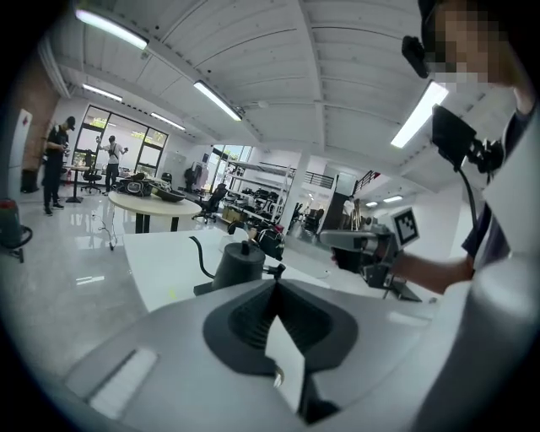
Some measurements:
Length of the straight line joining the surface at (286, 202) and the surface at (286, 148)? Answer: Measured point to point, the surface at (286, 202) and the surface at (286, 148) are 1.534 meters apart.
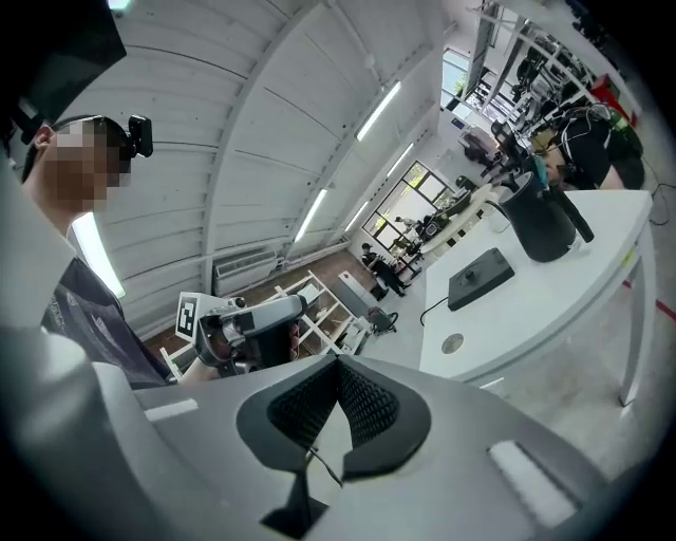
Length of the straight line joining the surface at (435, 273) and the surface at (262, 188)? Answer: Measured point to point, the surface at (435, 273) and the surface at (262, 188) are 2.333 meters apart.
